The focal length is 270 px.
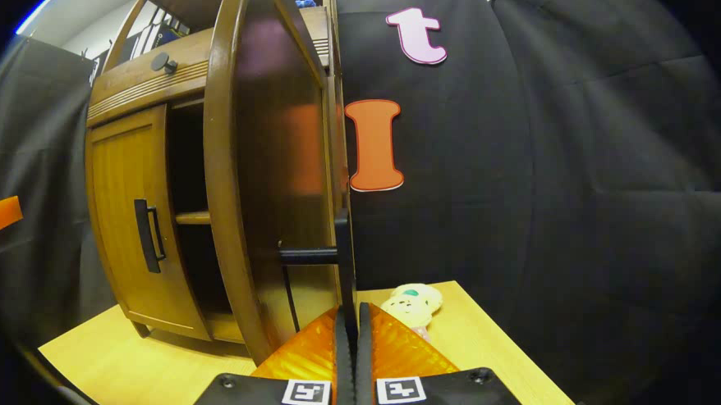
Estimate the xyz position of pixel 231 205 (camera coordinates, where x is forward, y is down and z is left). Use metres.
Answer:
(0.104, 0.002, 0.055)

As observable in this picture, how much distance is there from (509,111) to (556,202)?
389mm

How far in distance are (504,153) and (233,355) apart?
3.314ft

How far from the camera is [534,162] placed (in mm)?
756

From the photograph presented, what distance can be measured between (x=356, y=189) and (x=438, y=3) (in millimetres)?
893

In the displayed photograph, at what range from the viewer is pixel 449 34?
71.8cm

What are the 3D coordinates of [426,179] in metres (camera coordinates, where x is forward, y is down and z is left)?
(0.795, -0.081, -0.206)

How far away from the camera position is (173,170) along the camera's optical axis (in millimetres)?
372

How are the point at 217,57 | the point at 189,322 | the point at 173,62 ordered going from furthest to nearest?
the point at 189,322
the point at 173,62
the point at 217,57

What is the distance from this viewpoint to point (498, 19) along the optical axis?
2.263 feet

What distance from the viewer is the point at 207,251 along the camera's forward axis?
468mm

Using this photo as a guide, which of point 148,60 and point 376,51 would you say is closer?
point 148,60

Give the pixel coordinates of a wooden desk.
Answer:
(149, 373)

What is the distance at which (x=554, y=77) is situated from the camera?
62.6 centimetres

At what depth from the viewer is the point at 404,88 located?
0.75 metres

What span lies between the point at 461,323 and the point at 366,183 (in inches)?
21.07

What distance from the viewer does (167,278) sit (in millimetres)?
373

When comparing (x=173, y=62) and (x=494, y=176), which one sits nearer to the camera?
(x=173, y=62)
